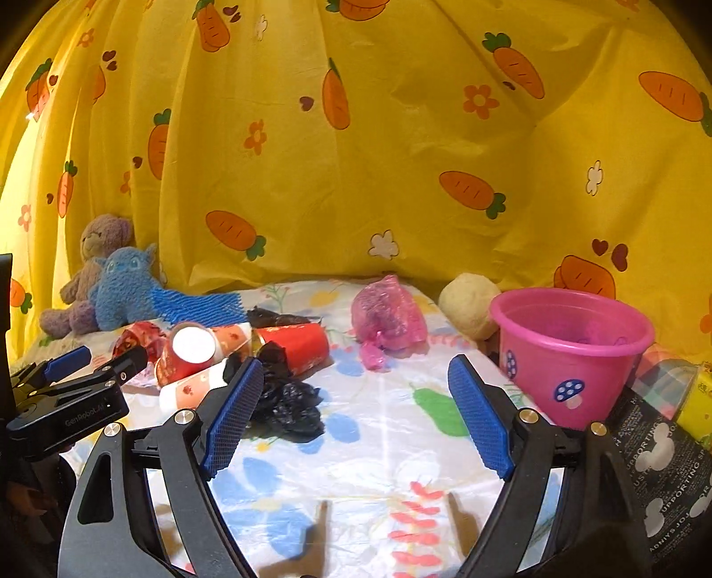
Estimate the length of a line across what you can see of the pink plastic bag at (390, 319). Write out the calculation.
True size ~ 9.5 cm
Opposite edges: (354, 334), (419, 308)
Size in the image = sqrt((419 - 354)**2 + (334 - 308)**2) = 70 px
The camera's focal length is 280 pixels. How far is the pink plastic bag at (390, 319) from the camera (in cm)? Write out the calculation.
Distance = focal length * true size / size in the image = 280 * 9.5 / 70 = 38.0 cm
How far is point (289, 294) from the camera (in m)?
0.577
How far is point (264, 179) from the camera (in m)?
0.538
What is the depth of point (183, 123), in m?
0.423
